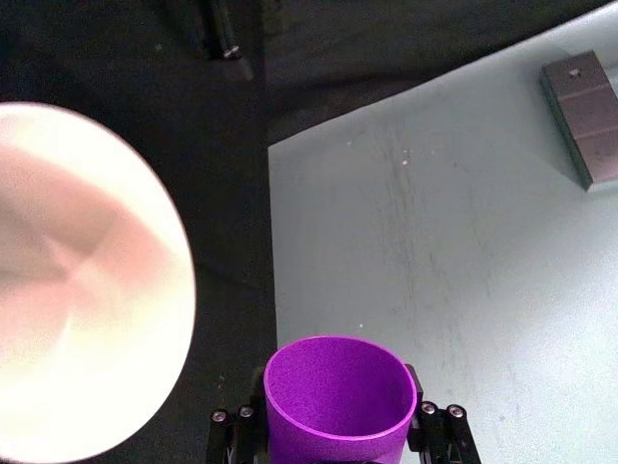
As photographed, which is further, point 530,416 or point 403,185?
point 403,185

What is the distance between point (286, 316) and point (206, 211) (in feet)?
1.520

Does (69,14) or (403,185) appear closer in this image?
(69,14)

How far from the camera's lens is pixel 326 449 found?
113mm

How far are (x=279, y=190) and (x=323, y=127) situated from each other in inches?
7.26

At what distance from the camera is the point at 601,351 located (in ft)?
2.002

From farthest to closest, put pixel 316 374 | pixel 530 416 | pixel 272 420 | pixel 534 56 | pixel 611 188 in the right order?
pixel 534 56 → pixel 611 188 → pixel 530 416 → pixel 316 374 → pixel 272 420

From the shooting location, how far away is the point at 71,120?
0.162 m

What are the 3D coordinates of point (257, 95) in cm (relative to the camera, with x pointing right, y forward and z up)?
(-7.7, 59.3, 20.5)

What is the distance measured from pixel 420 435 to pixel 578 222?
2.315ft

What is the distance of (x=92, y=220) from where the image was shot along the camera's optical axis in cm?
21.0

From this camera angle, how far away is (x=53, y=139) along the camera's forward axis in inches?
6.50

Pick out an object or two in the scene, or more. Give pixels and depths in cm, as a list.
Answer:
- cup [337, 401]: 16.0 cm
- bowl [77, 286]: 21.7 cm

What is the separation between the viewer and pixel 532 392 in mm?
622

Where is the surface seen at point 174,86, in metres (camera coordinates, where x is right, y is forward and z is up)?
(-0.134, 0.392, 0.145)

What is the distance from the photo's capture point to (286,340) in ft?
2.603

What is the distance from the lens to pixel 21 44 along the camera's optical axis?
0.250m

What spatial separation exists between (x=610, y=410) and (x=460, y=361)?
213 millimetres
